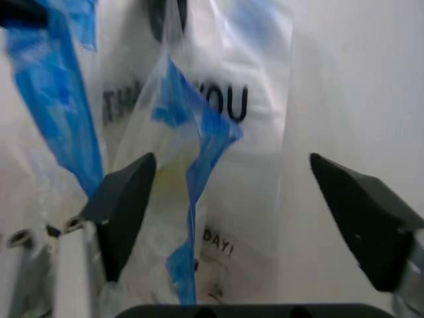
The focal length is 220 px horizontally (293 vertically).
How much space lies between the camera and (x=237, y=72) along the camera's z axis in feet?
0.796

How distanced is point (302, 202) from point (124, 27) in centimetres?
30.0

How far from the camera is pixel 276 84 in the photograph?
23.4 centimetres

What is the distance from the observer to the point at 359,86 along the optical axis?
25.7 cm

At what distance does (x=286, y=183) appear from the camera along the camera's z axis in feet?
1.017

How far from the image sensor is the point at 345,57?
0.836 feet

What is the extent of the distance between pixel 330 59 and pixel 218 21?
142 mm

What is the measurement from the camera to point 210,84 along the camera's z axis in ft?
0.849

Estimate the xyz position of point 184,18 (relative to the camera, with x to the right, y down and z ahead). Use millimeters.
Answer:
(-29, -131, 262)

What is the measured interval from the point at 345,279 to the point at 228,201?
20.4 centimetres

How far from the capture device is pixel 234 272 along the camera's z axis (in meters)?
0.305

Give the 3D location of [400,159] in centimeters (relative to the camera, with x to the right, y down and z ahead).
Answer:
(23.9, -0.2, 26.3)

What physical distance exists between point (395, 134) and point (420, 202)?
0.248ft

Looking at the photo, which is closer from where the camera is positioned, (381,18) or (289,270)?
(381,18)

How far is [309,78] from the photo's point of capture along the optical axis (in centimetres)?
27.1

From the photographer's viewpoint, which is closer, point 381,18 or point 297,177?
point 381,18

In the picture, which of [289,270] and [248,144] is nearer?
[248,144]
